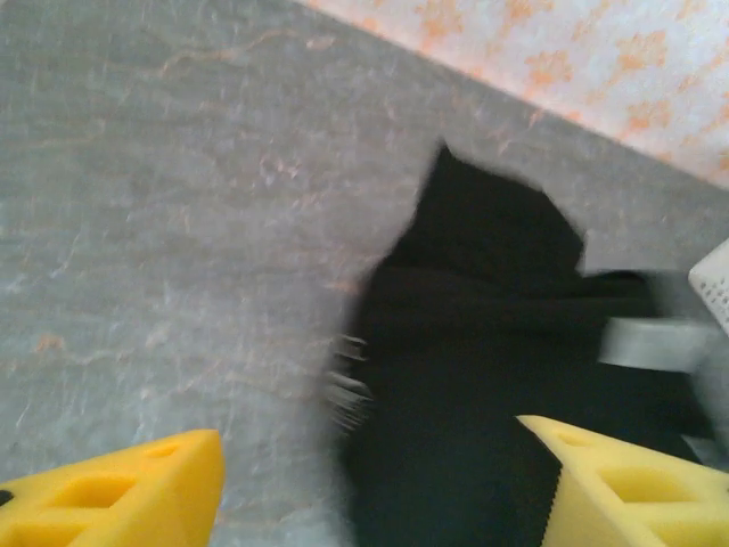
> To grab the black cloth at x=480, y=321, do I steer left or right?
right
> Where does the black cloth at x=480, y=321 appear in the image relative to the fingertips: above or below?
above
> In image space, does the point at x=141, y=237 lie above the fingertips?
yes
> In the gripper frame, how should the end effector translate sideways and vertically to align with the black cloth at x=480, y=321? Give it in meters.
right by 0.105 m and down by 0.144 m
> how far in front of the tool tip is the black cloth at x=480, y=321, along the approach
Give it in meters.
about 0.280 m
